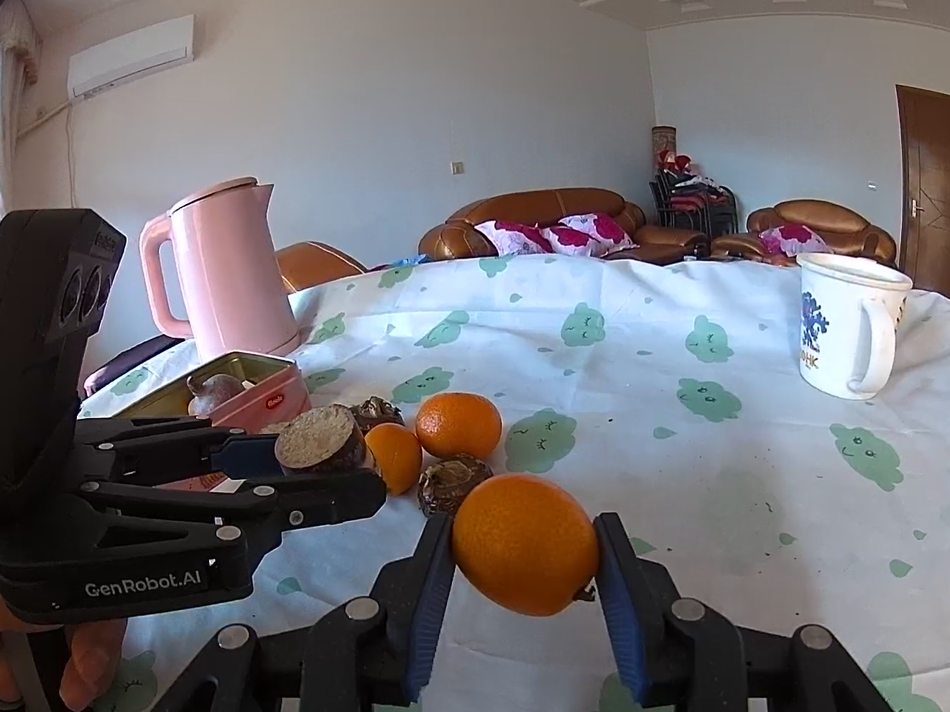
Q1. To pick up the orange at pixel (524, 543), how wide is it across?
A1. 4 cm or so.

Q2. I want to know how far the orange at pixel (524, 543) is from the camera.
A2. I'd say 10 cm.

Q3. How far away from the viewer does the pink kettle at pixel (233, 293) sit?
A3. Close to 42 cm.

